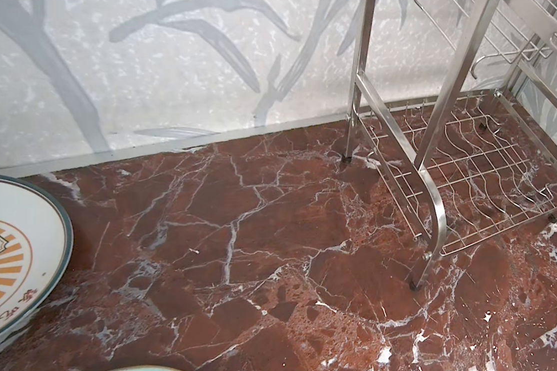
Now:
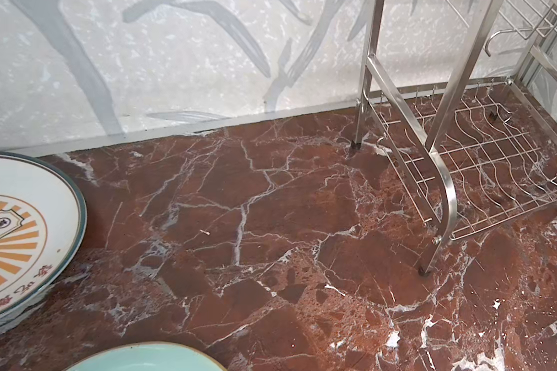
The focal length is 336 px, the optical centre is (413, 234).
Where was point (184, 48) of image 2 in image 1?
[172, 66]
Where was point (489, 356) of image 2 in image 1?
[481, 370]
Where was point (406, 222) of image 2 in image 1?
[397, 235]
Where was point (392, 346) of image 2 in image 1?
[384, 362]
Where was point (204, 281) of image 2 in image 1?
[193, 301]
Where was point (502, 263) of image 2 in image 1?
[493, 275]
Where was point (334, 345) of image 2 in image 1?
[325, 363]
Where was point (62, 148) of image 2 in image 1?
[48, 167]
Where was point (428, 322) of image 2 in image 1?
[419, 337]
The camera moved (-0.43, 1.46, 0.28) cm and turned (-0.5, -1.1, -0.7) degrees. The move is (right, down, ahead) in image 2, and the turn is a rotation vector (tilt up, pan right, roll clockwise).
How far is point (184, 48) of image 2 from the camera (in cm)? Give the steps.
Match in image 1: (172, 66)
Lens distortion: small, but non-square pixels can throw off triangulation
Depth by eye ≈ 42.6 cm
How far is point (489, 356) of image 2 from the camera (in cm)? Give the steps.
Match in image 1: (481, 370)
Lens distortion: small, but non-square pixels can throw off triangulation
Depth by eye ≈ 42.8 cm
